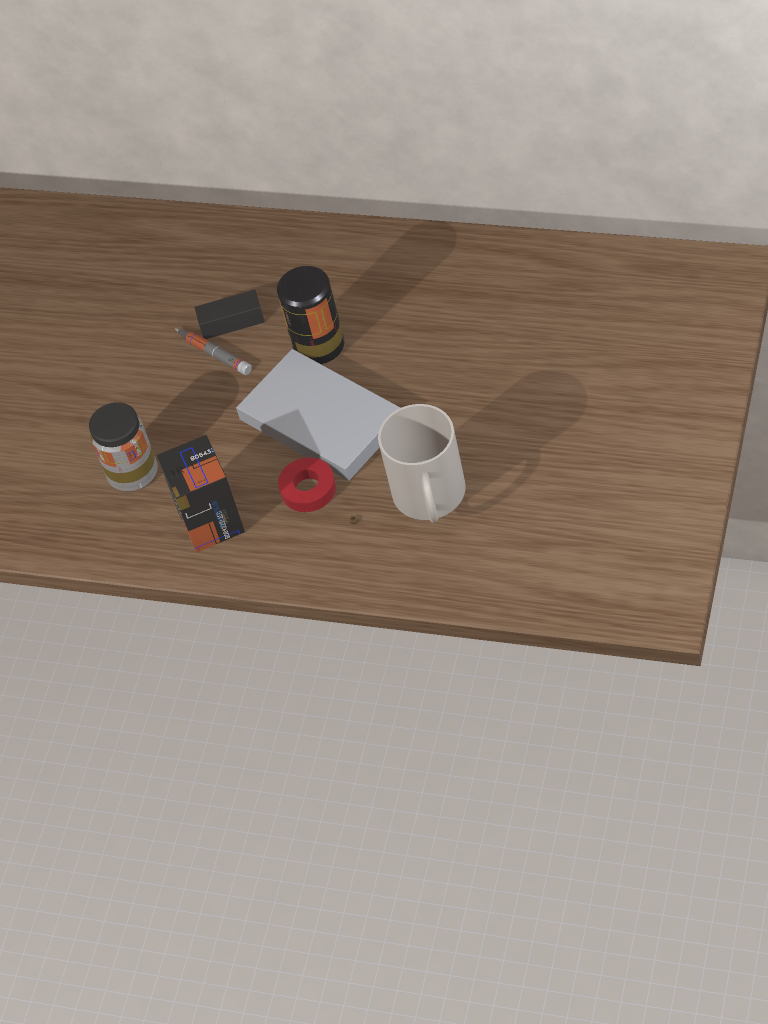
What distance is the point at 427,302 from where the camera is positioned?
3142mm

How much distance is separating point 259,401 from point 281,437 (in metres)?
0.06

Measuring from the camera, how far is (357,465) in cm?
299.4

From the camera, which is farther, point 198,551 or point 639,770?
point 639,770

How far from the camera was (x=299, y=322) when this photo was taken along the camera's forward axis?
303.9 cm

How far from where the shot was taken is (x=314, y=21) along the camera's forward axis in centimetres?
305.9

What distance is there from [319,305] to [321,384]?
0.10 meters

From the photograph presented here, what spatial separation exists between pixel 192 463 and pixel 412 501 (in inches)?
10.39

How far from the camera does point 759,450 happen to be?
3574 mm

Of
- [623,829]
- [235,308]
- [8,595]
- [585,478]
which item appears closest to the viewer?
[585,478]

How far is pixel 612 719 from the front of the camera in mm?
3685

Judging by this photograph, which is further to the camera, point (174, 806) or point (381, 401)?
point (174, 806)

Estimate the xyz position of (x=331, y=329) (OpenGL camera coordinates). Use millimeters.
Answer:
(-65, 227, -3066)

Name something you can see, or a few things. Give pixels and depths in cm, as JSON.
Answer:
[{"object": "box", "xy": [317, 413], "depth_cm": 303.0}, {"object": "jar", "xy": [122, 446], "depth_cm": 296.4}]

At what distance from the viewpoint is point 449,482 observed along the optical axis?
290.5 centimetres

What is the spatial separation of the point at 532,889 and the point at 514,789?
16.7 centimetres

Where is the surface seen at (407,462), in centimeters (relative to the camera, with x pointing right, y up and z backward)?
(2.8, 6.0, -298.3)

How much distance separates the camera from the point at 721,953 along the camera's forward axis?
3.44 meters
